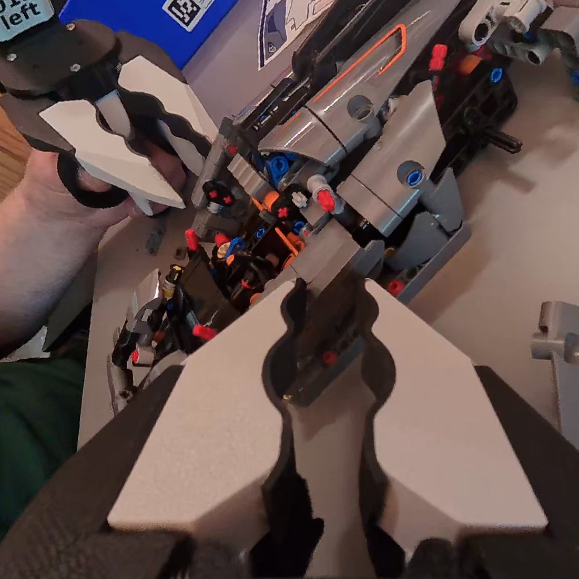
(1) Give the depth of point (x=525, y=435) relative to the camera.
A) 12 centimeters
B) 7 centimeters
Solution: B)
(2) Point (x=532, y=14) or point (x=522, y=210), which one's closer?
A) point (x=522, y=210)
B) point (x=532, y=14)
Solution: B)
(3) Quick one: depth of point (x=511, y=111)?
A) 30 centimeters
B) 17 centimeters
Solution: B)
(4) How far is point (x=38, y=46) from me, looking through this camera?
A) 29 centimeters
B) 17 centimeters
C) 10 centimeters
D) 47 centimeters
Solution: A)
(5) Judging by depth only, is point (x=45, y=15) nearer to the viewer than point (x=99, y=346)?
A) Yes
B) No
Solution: A)
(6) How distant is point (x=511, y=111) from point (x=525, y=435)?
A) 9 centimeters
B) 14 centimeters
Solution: B)
